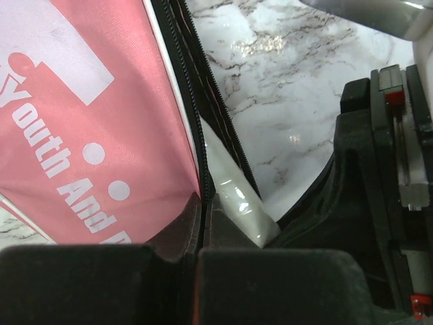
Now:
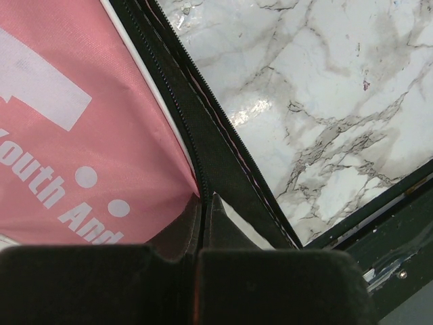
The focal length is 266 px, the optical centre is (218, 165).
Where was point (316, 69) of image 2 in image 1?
hidden
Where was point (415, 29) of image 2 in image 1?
out of view
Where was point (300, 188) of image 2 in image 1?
hidden
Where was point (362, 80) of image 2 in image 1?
hidden
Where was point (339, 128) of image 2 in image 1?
hidden
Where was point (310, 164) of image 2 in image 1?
hidden
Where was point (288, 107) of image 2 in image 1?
hidden
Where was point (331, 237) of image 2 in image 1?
hidden
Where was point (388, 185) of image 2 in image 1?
hidden
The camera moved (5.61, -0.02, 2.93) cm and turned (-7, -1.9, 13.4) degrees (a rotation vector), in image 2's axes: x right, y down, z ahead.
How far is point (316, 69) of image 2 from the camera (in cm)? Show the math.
Match in image 1: hidden, so can't triangulate
Depth ≈ 20.1 cm
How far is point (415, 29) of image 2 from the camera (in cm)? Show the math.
Match in image 1: out of view, so can't triangulate
Depth ≈ 21.8 cm
